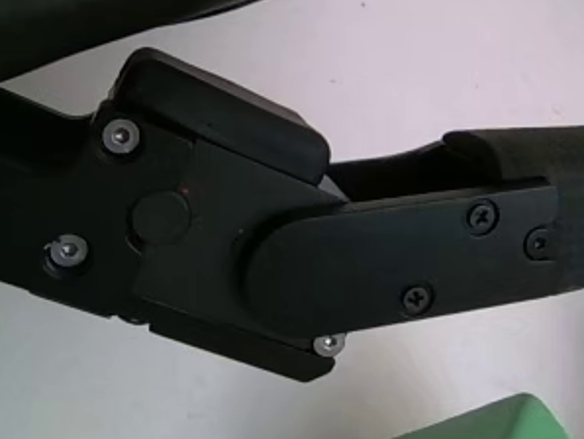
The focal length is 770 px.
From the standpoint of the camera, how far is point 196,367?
0.505 feet

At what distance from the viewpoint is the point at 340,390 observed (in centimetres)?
17.2

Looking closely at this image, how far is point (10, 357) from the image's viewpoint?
0.13 meters

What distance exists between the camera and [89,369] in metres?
0.14

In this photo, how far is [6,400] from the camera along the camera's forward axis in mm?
132
